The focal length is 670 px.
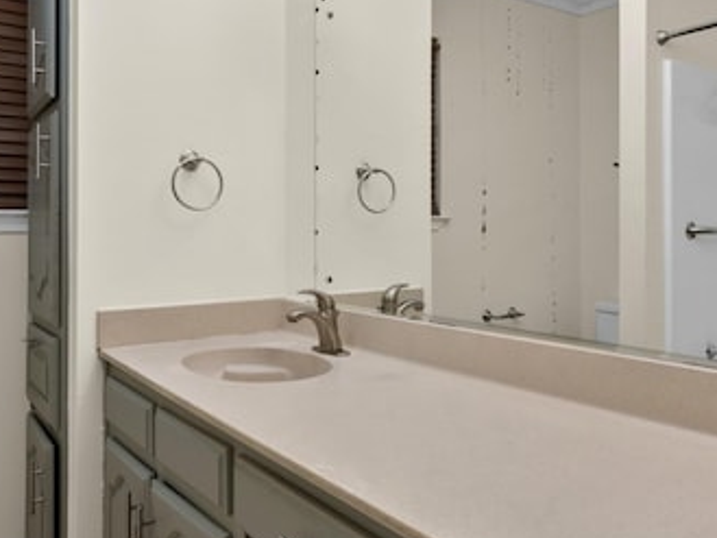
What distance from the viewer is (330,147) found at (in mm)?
2039

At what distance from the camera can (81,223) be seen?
183 cm

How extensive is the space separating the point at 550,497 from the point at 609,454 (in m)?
0.20

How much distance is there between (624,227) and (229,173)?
4.11ft

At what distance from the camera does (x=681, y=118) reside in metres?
1.13

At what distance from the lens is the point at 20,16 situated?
7.72ft

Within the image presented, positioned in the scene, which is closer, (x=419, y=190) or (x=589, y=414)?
(x=589, y=414)

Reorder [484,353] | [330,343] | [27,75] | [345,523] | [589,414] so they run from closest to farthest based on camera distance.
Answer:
[345,523] → [589,414] → [484,353] → [330,343] → [27,75]

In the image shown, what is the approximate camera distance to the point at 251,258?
216 cm

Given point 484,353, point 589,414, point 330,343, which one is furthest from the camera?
point 330,343

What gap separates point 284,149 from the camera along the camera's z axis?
2.19 metres

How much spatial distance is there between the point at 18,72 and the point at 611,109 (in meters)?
2.03

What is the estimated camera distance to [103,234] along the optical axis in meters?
1.87

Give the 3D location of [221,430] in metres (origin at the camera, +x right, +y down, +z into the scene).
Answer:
(-0.24, 0.29, 1.23)

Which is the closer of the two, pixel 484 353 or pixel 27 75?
pixel 484 353

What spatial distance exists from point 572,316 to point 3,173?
199 cm

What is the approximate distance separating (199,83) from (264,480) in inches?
51.3

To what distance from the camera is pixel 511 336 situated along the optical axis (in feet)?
4.72

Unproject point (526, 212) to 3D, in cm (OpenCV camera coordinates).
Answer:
(38, -13, 149)

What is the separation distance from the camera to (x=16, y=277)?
7.74 feet

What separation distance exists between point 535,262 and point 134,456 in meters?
1.07

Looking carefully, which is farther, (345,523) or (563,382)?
(563,382)

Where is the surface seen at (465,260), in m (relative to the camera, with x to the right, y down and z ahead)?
(0.26, -0.02, 1.62)
